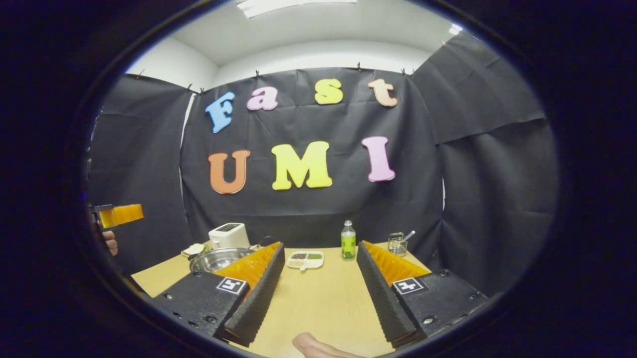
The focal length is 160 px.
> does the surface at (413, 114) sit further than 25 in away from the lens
Yes.
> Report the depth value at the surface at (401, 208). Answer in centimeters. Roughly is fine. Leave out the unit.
90
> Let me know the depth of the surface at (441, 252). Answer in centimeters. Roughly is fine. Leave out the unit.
80
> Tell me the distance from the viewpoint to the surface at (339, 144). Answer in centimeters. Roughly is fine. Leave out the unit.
96
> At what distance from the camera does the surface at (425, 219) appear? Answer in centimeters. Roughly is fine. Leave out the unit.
87
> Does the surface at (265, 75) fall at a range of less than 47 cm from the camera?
No.
